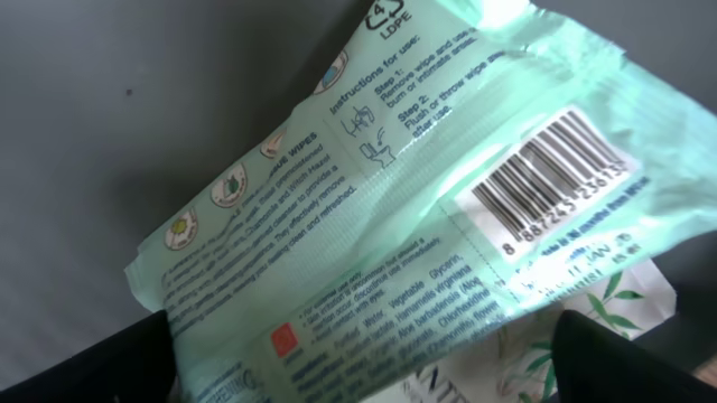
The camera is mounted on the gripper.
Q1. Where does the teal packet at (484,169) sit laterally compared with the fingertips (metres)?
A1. It's 0.026 m to the right.

